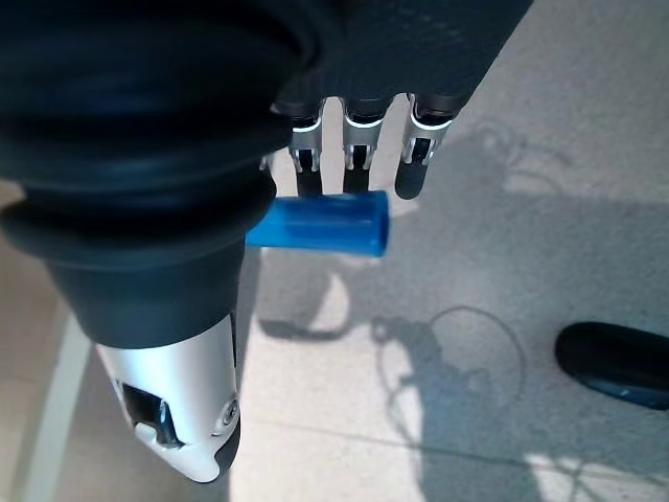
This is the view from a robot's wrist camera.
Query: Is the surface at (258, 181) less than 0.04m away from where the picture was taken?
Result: No.
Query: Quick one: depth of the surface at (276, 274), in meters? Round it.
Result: 0.56m.
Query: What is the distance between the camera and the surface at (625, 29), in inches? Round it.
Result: 17in.
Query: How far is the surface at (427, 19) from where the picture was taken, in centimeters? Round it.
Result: 7cm.
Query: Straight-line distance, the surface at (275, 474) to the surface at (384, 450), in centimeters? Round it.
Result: 17cm.
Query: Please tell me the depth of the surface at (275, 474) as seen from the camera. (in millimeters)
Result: 482mm.
